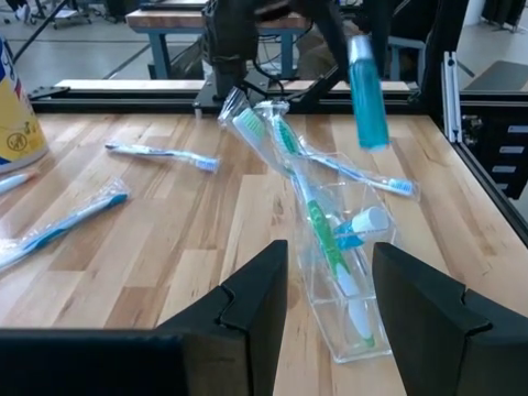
From this vantage point, how far off is the toothbrush near <207, 164>? Give it in cm.
=> 48
left or right for the toothbrush near <207, 164>
=> left
